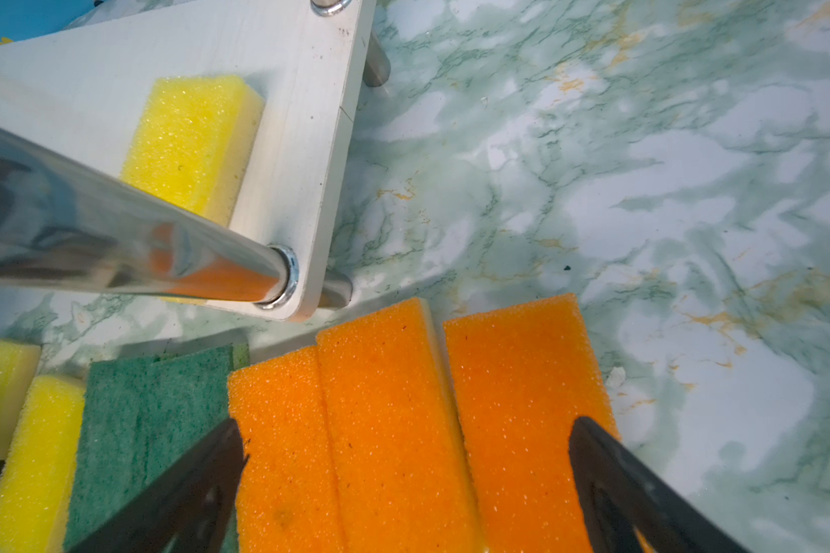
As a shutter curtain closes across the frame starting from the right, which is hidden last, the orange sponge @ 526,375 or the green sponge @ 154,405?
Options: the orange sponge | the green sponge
the green sponge
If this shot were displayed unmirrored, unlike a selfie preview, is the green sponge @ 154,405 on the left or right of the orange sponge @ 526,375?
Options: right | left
left
